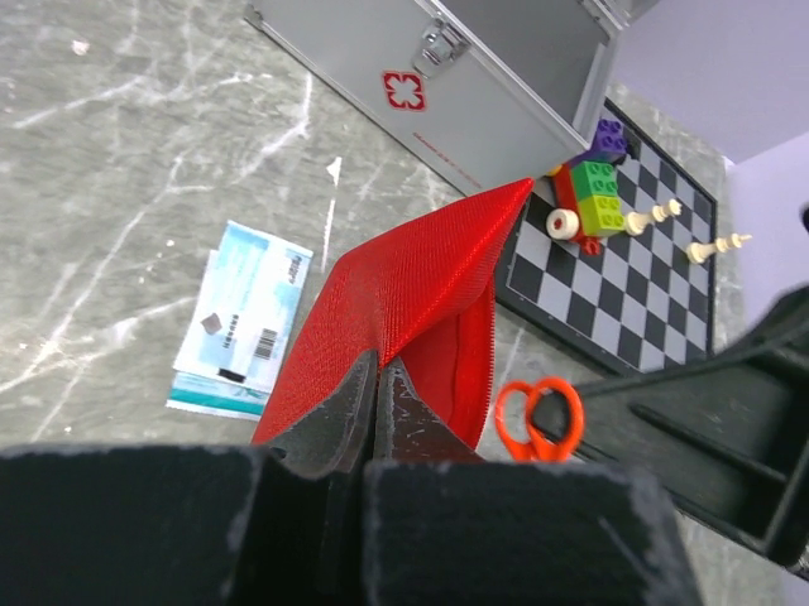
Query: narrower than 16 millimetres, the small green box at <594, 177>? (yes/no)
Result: no
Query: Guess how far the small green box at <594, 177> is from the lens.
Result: 43.6 centimetres
